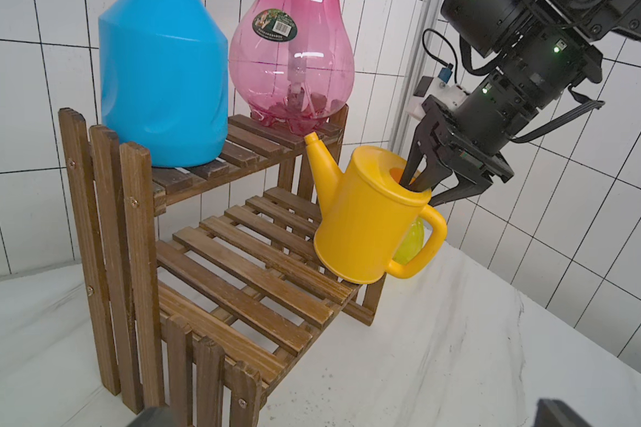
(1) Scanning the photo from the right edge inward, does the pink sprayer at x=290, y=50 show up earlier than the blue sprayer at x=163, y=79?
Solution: Yes
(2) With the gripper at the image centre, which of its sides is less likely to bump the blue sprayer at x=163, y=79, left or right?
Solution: Right
